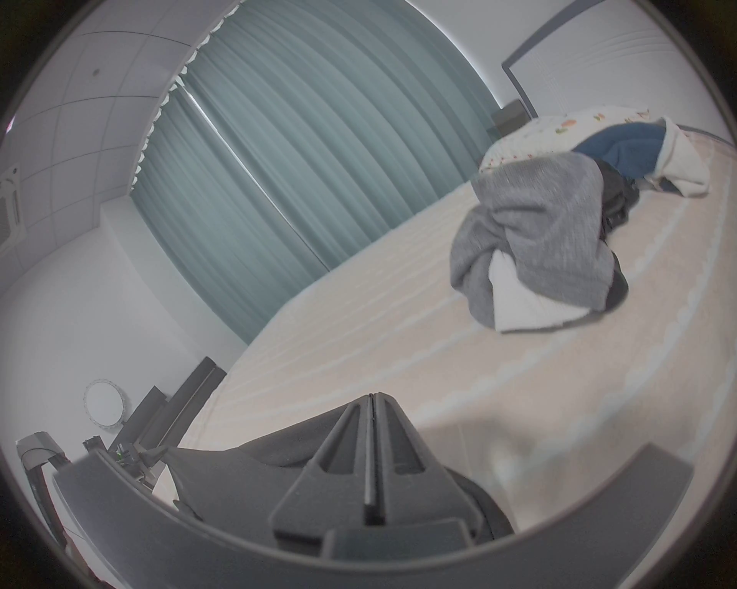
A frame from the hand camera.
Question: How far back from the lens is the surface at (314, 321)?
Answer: 64.7 cm

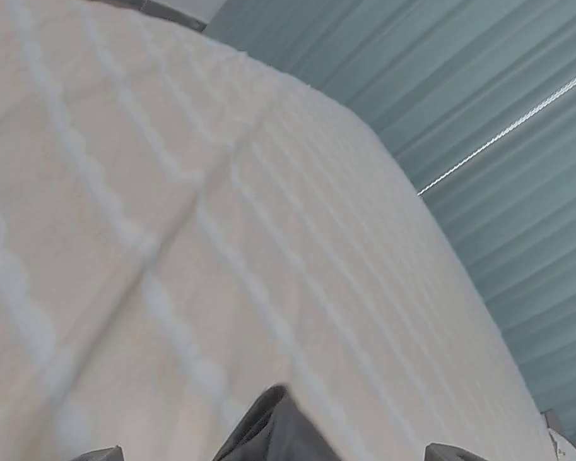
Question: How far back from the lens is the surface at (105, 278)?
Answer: 16.0 cm

